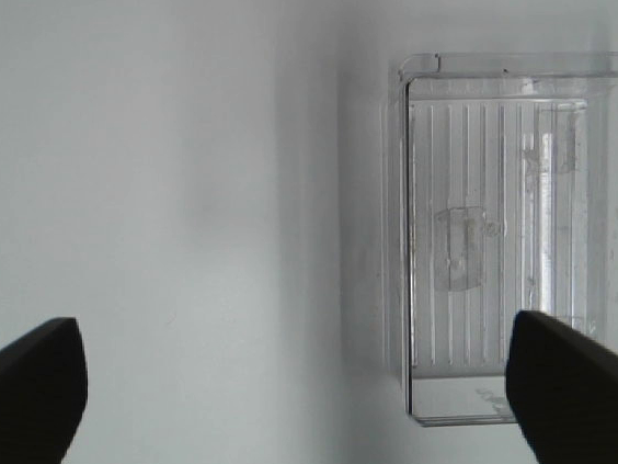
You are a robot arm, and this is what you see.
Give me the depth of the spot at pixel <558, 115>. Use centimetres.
About 33.3 centimetres from the camera.
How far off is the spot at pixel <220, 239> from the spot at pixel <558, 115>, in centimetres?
About 21.8 centimetres apart.
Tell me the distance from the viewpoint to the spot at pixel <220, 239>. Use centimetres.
The depth is 32.5 centimetres.
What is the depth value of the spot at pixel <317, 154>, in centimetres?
That's 32.4 centimetres.
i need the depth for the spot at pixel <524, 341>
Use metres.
I'd say 0.116 metres.
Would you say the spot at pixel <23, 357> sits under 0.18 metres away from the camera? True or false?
True
